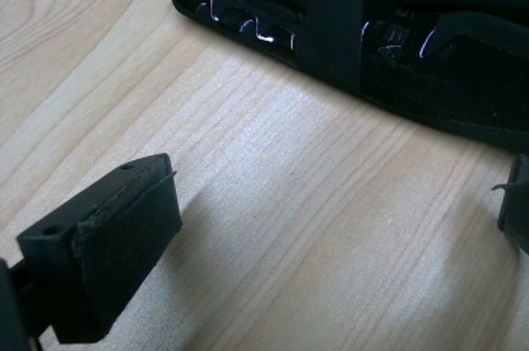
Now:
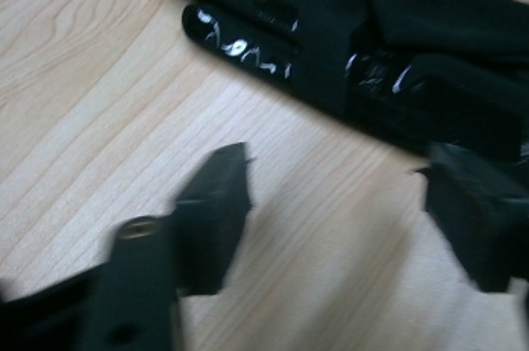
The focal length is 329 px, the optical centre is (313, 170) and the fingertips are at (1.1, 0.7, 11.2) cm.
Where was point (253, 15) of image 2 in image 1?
out of view
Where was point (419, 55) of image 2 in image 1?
[446, 14]
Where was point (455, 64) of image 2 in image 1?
[489, 24]
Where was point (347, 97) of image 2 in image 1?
[362, 68]
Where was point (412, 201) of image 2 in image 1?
[444, 187]
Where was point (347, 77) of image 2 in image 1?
[361, 45]
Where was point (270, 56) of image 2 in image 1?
[271, 25]
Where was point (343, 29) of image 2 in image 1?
out of view
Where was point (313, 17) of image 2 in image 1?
out of view
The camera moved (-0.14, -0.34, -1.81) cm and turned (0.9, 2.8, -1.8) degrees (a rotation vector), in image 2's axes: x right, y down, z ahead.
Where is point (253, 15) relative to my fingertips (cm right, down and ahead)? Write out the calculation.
In image 1: out of view, so can't triangulate
Depth ≈ 13.4 cm
Right of the camera = (x - centre x) × depth / focal length = (253 - 313) × 13.4 / 329 = -2.4 cm
Down from the camera = (y - centre y) × depth / focal length = (15 - 170) × 13.4 / 329 = -6.3 cm
From the fingertips = (right, down, depth) - fingertips = (-2.4, -6.3, 13.4) - (1.1, 0.7, 11.2) = (-3.5, -7.0, 2.2) cm
Between the fingers? no
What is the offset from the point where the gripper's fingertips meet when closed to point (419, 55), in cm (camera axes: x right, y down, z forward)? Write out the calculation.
In image 1: (446, 14)
Lens distortion: small
Without the rotation = (446, 14) rotated by (-0.9, -2.8, 1.8) degrees = (431, 27)
Disparity in y = 27 - 55 = -28 px
Pixels from centre = 27 - 170 = -143 px
Depth = (focal length × move down - pixels from centre × move ahead) / disparity = (329 × (-0.34) - (-143) × (-1.81)) / (-28) = (-111.86 - 258.83) / (-28) = -370.69 / (-28) = 13.2 cm
Right of the camera = (x - centre x) × depth / focal length = (419 - 313) × 13.2 / 329 = 4.3 cm
Down from the camera = (y - centre y) × depth / focal length = (55 - 170) × 13.2 / 329 = -4.6 cm
From the fingertips = (right, down, depth) - fingertips = (4.3, -4.6, 13.2) - (1.1, 0.7, 11.2) = (3.2, -5.3, 2.0) cm
Between the fingers? no
